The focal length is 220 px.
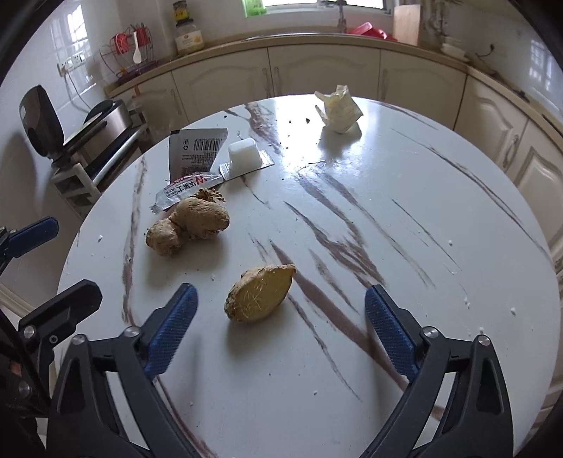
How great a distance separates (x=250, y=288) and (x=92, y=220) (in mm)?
233

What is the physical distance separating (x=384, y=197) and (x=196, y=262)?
147mm

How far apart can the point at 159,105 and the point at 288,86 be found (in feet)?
1.901

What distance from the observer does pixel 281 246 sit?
14.0 centimetres

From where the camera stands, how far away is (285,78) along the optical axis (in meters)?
0.683

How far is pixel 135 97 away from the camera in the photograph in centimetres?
71.2

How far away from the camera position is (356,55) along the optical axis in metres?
0.571

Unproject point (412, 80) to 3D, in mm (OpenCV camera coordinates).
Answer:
(539, -584, 594)

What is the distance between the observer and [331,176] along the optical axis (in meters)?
0.175

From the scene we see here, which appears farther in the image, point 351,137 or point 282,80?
point 282,80

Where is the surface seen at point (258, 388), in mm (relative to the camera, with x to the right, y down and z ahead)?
(-10, 82, 88)

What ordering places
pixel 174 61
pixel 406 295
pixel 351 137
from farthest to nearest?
pixel 174 61 > pixel 351 137 > pixel 406 295

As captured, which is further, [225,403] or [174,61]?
[174,61]

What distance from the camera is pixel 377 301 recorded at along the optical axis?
92mm

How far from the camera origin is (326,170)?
7.10 inches

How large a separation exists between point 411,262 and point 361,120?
0.194 metres

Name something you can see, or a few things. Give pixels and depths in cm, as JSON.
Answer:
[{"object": "round marble table", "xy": [440, 247], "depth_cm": 12.0}, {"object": "grey packet", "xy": [195, 150], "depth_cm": 18.0}, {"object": "red-and-white sachet", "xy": [185, 189], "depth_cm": 17.0}]

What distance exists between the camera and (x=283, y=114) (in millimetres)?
261
